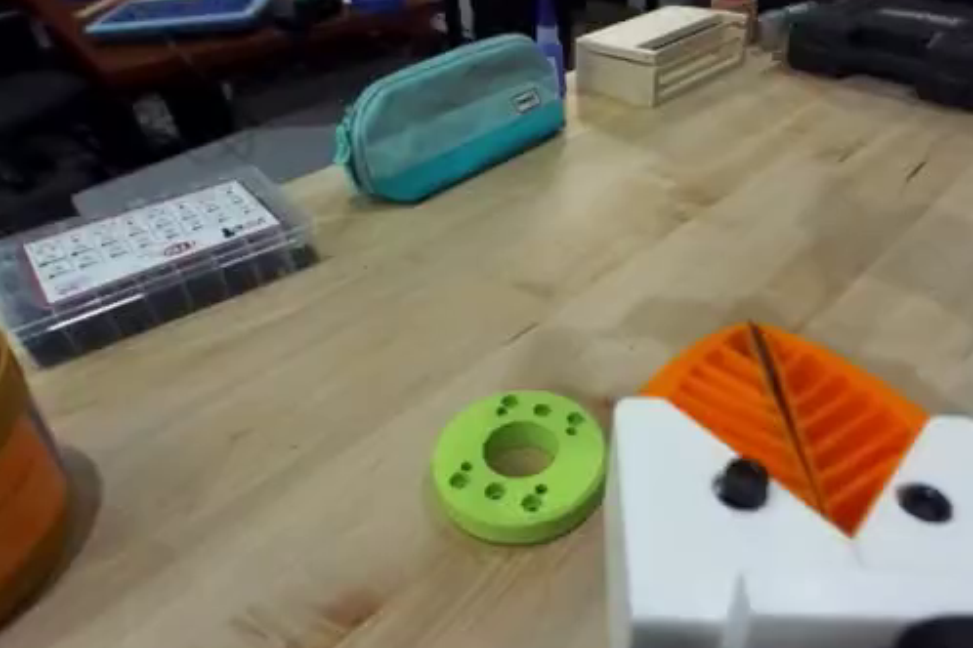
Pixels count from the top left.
Taking depth into account, the green disc near 510,508 and the teal pouch near 462,108 are 41.6cm apart.
The physical width of the teal pouch near 462,108 comes out to 10.0cm.
Of the green disc near 510,508 and the teal pouch near 462,108, the one with the larger depth is the teal pouch.
